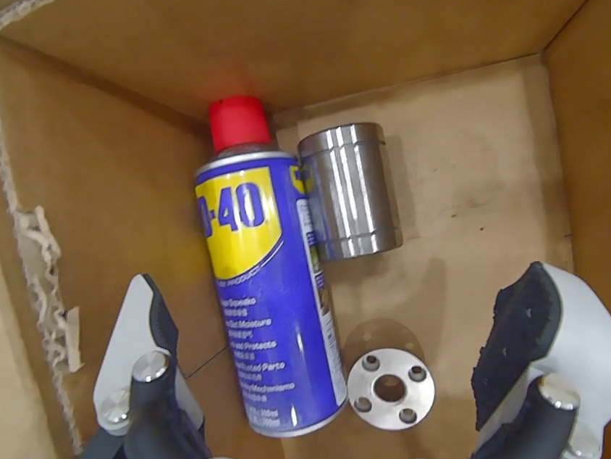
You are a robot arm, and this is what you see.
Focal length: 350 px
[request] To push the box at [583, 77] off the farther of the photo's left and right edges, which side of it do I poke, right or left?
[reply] right
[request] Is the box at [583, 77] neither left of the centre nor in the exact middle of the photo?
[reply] yes
